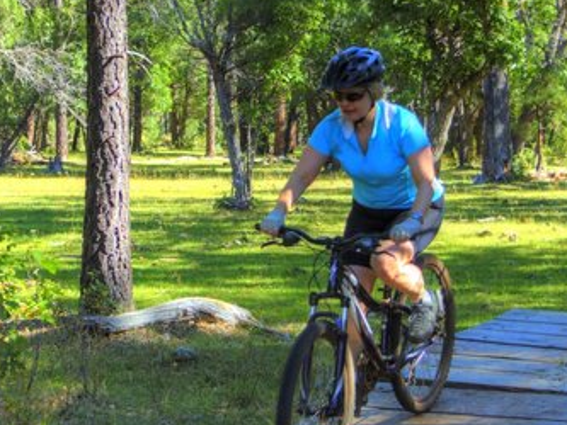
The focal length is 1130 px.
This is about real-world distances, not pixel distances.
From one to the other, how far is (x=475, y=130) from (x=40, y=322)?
59.1m

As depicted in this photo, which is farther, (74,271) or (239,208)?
(239,208)

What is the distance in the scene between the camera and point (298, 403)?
567 centimetres

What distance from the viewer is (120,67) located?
11.0m

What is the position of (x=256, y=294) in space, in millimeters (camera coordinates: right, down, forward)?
(-339, 1026, 14136)

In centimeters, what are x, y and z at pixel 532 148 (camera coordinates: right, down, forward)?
(1352, -348, 6153)

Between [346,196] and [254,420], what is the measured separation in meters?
24.7

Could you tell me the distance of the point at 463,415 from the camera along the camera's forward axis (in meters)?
6.98

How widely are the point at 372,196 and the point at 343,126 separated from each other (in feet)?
1.46

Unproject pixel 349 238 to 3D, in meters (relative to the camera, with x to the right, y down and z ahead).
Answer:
(0.34, 0.14, 5.85)

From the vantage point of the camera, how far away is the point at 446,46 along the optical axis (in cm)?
2023

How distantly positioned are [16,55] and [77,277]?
594 inches

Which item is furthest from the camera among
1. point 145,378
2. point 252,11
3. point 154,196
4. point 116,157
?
point 154,196

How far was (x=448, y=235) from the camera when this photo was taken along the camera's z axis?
69.9 feet

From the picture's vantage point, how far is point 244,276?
15.9m

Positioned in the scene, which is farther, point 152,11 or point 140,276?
point 152,11

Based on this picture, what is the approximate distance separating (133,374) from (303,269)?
7649mm

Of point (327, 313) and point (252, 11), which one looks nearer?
point (327, 313)

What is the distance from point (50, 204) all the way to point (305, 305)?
16.9 metres

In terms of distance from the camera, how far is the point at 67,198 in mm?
32388

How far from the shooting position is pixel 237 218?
25167 millimetres

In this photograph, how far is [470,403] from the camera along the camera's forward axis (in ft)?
23.7

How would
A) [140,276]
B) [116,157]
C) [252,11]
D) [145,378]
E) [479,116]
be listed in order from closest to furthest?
[145,378]
[116,157]
[140,276]
[252,11]
[479,116]
